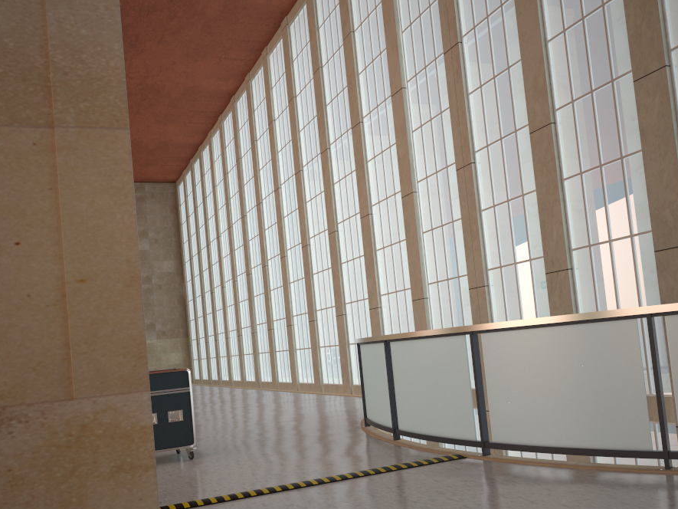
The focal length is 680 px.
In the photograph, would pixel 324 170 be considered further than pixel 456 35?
Yes

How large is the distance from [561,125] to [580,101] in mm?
757

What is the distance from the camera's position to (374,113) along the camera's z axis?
2515 cm

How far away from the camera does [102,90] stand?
214 inches

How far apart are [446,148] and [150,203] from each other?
43.2 metres

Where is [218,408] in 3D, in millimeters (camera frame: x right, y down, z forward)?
(-3935, 5044, 21864)

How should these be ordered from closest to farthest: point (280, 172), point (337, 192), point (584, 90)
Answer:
point (584, 90) < point (337, 192) < point (280, 172)

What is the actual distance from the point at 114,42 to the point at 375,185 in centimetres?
1993

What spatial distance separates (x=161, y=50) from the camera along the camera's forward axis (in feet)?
115

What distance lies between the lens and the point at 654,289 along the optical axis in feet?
45.4

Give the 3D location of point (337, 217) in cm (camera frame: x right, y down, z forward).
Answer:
(-6, -153, 2846)

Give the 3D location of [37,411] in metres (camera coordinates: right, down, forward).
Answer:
(-2.19, 1.14, 4.86)

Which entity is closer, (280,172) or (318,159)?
(318,159)

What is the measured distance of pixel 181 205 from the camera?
59.0 metres

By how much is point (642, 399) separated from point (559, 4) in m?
11.8

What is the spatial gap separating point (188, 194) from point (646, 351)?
154 feet

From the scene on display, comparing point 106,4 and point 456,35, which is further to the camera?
point 456,35

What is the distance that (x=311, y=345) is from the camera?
3141 centimetres

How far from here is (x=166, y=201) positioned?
2356 inches

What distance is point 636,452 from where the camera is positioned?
7274 millimetres

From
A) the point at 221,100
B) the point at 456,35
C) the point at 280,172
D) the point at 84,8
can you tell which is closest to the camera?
the point at 84,8

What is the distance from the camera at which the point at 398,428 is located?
10.9m

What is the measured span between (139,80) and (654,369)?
1418 inches
